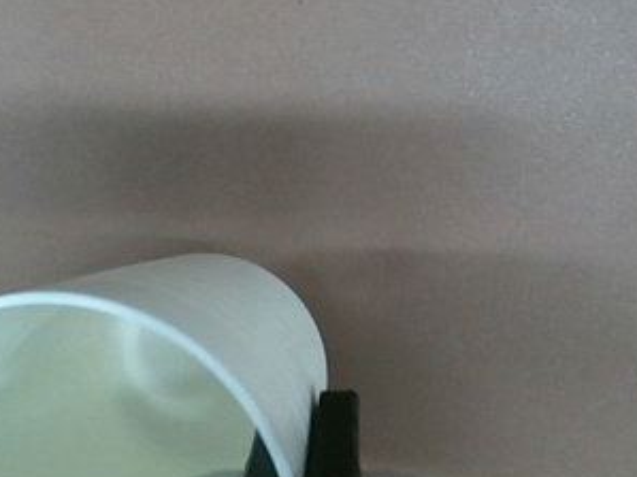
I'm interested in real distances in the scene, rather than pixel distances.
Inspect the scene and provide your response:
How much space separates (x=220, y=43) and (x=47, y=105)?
0.053 meters

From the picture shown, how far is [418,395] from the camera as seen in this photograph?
0.233m

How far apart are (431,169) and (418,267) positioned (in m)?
0.027

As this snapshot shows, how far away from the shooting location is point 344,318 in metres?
0.233

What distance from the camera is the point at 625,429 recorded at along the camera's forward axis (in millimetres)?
226

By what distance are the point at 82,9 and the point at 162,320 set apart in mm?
133

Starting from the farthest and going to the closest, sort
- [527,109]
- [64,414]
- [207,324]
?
[527,109] → [64,414] → [207,324]

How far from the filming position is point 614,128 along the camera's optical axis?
0.703 ft

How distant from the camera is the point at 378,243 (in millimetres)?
228

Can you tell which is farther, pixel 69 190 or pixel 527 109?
pixel 69 190

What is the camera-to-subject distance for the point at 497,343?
0.228 m

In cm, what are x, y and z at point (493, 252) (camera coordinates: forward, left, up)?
(22.4, -4.8, -0.3)

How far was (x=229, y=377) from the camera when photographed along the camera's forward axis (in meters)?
0.127

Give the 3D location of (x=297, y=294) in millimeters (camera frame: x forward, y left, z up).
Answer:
(233, 6, -15)

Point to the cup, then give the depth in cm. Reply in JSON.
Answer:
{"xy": [86, 439], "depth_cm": 19.7}

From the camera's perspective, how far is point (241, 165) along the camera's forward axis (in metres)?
0.230

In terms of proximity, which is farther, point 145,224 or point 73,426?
point 145,224

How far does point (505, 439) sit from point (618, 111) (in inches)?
3.72
